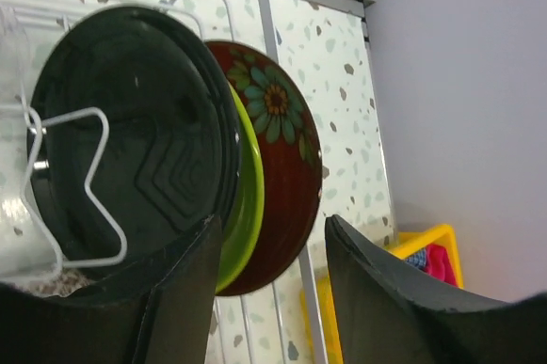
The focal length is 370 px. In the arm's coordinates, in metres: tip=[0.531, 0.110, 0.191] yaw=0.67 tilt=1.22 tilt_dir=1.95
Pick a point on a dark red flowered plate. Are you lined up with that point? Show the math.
Dark red flowered plate: pixel (286, 134)
Spot straight below the gripper: (132, 242)
Error right in the picture ≈ 0.030 m
Error up in the picture ≈ 0.052 m
Picture right, in the arm's axes = (cos(yaw), sin(yaw)) = (cos(0.67), sin(0.67)) = (0.784, 0.621)
Picture up, in the arm's axes = (-sin(yaw), cos(yaw)) = (-0.621, 0.784)
Move = error right × picture right + error up × picture up = 0.030 × (0.784, 0.621) + 0.052 × (-0.621, 0.784) = (-0.009, 0.059) m
Goal = tip + move = (0.531, 0.110) + (-0.009, 0.059) = (0.522, 0.169) m
Length of the move = √((-0.009)² + 0.059²) = 0.060 m
Lined up (within 0.02 m)? 0.060 ≥ 0.02, so no
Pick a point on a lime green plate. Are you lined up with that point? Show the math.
Lime green plate: pixel (251, 193)
Spot straight below the gripper: (132, 242)
Error right in the picture ≈ 0.011 m
Error up in the picture ≈ 0.018 m
Picture right, in the arm's axes = (cos(yaw), sin(yaw)) = (cos(0.67), sin(0.67)) = (0.784, 0.621)
Picture up, in the arm's axes = (-sin(yaw), cos(yaw)) = (-0.621, 0.784)
Move = error right × picture right + error up × picture up = 0.011 × (0.784, 0.621) + 0.018 × (-0.621, 0.784) = (-0.003, 0.021) m
Goal = tip + move = (0.531, 0.110) + (-0.003, 0.021) = (0.528, 0.131) m
Length of the move = √((-0.003)² + 0.021²) = 0.021 m
Lined up (within 0.02 m)? 0.021 ≥ 0.02, so no
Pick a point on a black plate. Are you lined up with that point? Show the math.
Black plate: pixel (136, 144)
Spot straight below the gripper: (132, 242)
Error right in the picture ≈ -0.034 m
Error up in the picture ≈ 0.045 m
Picture right, in the arm's axes = (cos(yaw), sin(yaw)) = (cos(0.67), sin(0.67)) = (0.784, 0.621)
Picture up, in the arm's axes = (-sin(yaw), cos(yaw)) = (-0.621, 0.784)
Move = error right × picture right + error up × picture up = -0.034 × (0.784, 0.621) + 0.045 × (-0.621, 0.784) = (-0.055, 0.014) m
Goal = tip + move = (0.531, 0.110) + (-0.055, 0.014) = (0.476, 0.124) m
Length of the move = √((-0.055)² + 0.014²) = 0.057 m
Lined up (within 0.02 m)? 0.057 ≥ 0.02, so no
